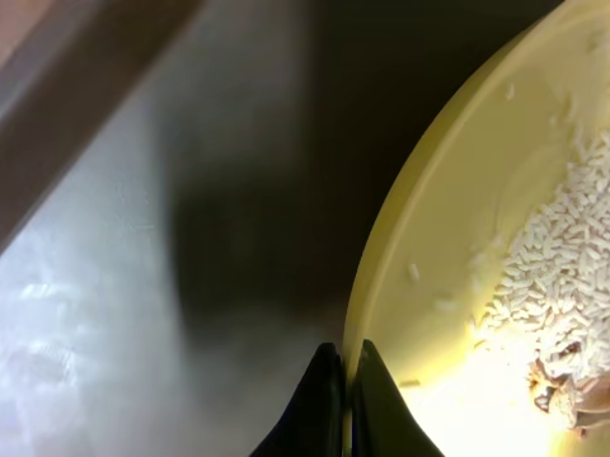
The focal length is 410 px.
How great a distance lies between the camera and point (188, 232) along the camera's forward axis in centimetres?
10.4

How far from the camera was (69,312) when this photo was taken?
10.2 centimetres

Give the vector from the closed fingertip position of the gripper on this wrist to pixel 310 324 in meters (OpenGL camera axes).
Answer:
(-0.006, 0.006, -0.026)

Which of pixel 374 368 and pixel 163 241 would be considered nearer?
pixel 374 368

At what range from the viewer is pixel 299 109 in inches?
3.98

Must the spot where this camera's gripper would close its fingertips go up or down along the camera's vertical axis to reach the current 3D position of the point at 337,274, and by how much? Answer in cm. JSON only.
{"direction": "up", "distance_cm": 2.1}

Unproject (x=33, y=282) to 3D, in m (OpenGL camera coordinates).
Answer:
(-0.061, -0.012, -0.098)

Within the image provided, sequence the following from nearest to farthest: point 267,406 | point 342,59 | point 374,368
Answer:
point 374,368 → point 342,59 → point 267,406

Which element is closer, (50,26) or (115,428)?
(50,26)

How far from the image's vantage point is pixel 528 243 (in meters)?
0.112

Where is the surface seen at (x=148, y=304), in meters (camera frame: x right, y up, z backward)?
(-0.039, -0.019, -0.106)

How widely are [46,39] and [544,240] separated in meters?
0.129

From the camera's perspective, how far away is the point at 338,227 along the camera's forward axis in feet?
0.371

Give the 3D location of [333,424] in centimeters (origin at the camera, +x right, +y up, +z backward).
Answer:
(0.5, -3.1, -6.4)

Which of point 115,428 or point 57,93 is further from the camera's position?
point 115,428

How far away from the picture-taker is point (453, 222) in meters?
0.101

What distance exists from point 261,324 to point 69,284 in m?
0.048

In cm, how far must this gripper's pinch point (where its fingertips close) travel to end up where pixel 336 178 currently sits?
5.0

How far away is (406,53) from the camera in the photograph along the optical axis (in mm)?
103

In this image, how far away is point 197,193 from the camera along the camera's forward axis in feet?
0.333

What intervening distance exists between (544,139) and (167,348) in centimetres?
11.4

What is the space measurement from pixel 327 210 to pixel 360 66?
37 mm

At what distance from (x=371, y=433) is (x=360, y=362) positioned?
23 millimetres

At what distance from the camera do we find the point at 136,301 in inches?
4.15

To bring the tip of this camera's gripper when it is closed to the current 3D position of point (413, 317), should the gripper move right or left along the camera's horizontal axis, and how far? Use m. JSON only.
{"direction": "right", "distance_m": 0.021}

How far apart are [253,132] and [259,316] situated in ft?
0.164

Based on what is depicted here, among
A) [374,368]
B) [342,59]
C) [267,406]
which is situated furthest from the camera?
[267,406]
